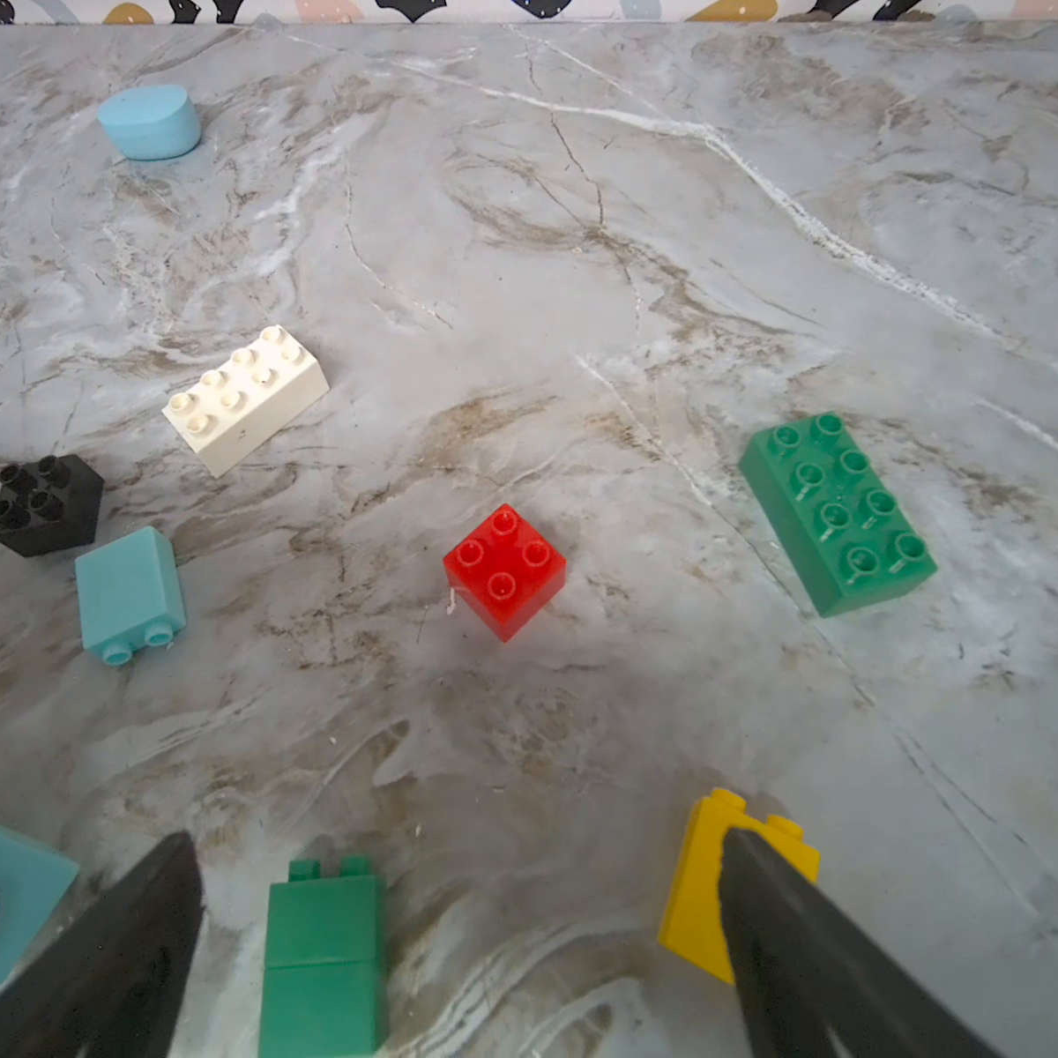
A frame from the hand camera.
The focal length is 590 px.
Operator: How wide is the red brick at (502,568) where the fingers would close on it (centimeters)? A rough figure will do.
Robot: ~3 cm
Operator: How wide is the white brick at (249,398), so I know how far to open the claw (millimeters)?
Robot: ~36 mm
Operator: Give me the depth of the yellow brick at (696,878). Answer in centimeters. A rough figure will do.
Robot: ~16 cm
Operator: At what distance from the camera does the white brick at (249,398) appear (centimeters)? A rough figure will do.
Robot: ~26 cm
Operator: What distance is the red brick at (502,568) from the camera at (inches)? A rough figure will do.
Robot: ~8 in
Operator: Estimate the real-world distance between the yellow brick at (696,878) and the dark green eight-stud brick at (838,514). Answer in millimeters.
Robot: ~119 mm
